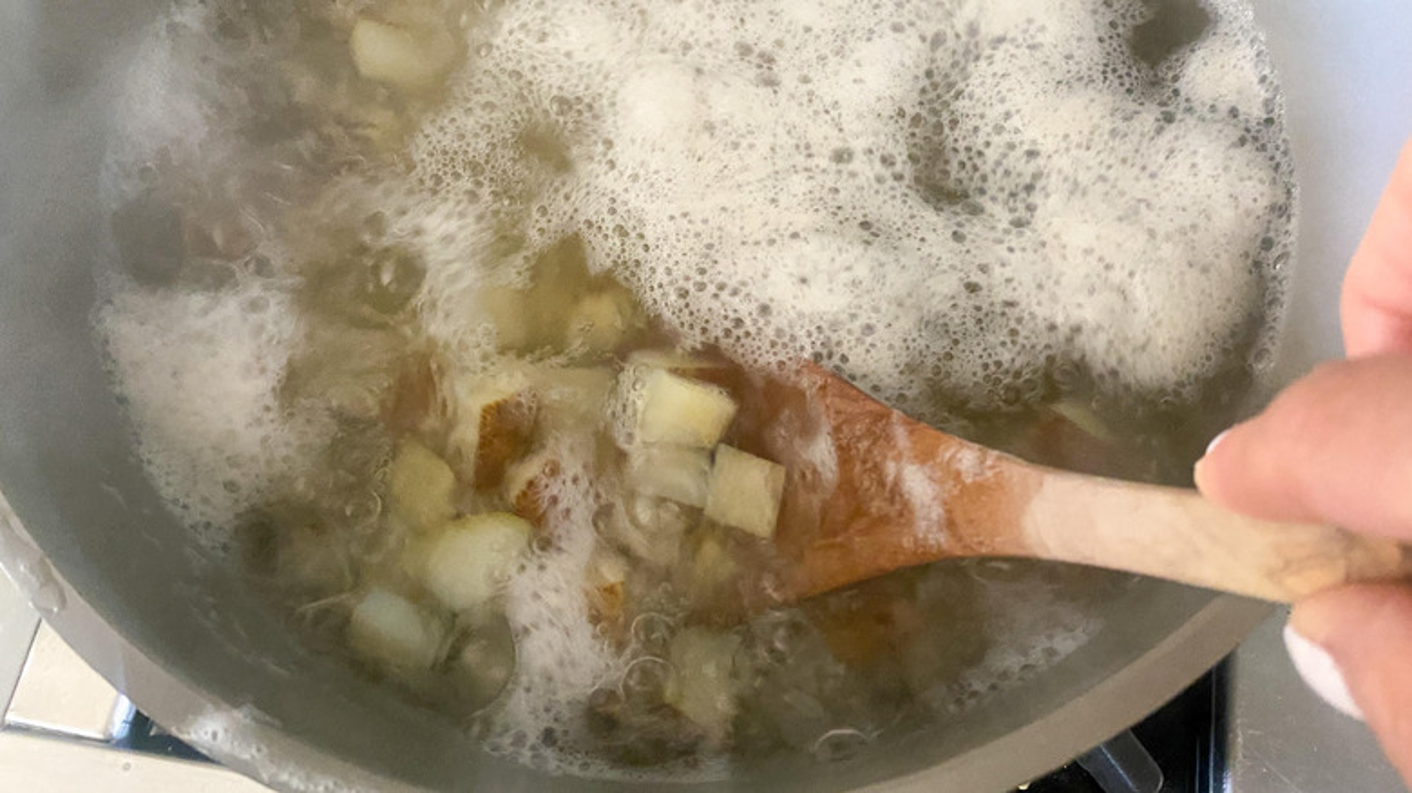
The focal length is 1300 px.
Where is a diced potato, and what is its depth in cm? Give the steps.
Location: (491, 426)
Edges: (477, 487), (505, 375)
Size in pixels = sqrt((505 - 477)^2 + (487 - 375)^2) = 115 px
Actual size: about 2.0 cm
Depth = focal length * actual size / size in pixels = 1300 * 2.0 / 115 = 22.6 cm
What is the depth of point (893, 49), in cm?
25.5
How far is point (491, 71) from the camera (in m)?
0.26
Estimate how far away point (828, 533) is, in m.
0.21
